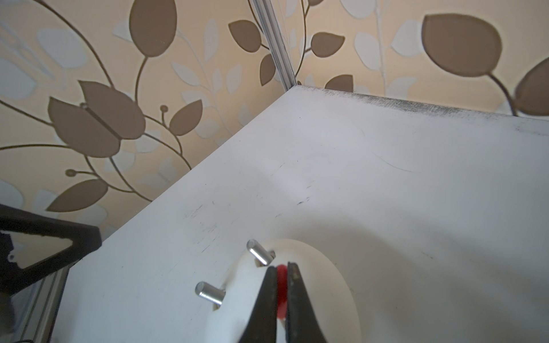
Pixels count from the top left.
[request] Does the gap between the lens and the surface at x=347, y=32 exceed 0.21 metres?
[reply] Yes.
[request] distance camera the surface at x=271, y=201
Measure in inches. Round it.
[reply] 13 inches.
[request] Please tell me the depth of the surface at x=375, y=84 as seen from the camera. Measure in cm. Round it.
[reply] 41 centimetres.
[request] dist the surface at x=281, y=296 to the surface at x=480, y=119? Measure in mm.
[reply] 371 millimetres.
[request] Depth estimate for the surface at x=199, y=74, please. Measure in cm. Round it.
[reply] 50 centimetres.
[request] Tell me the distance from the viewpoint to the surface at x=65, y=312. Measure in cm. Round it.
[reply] 35 centimetres.
